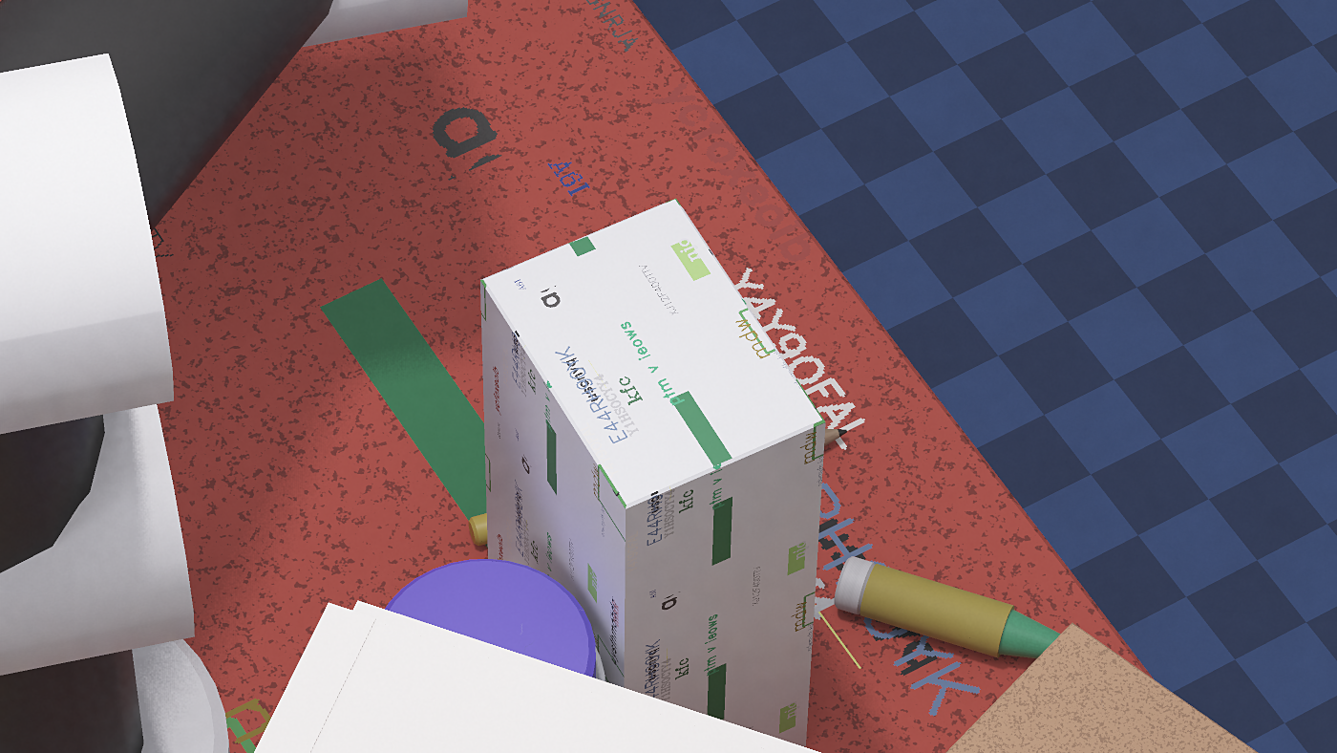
[request] Say the depth of the box at pixel (658, 467).
A: 574 centimeters
B: 148 centimeters
C: 291 centimeters
[reply] B
[request] Estimate how far from the lens the marker at pixel (939, 611) is.
A: 164 centimeters
B: 113 centimeters
C: 236 centimeters
[reply] A
[request] Estimate depth: point (126, 217).
A: 230 centimeters
B: 398 centimeters
C: 133 centimeters
[reply] C
[request] Please tell me whether point (1257, 685) or point (697, 701) is farther from the camera.
A: point (697, 701)
B: point (1257, 685)
[reply] B
[request] How much extra distance from the camera does point (766, 119) have compared with point (507, 390)?
A: 109 centimeters
B: 53 centimeters
[reply] A
[request] What is the distance between the marker at pixel (939, 611) and the box at pixel (658, 467), measured point to point?
A: 10 centimeters
B: 19 centimeters
C: 36 centimeters
[reply] B
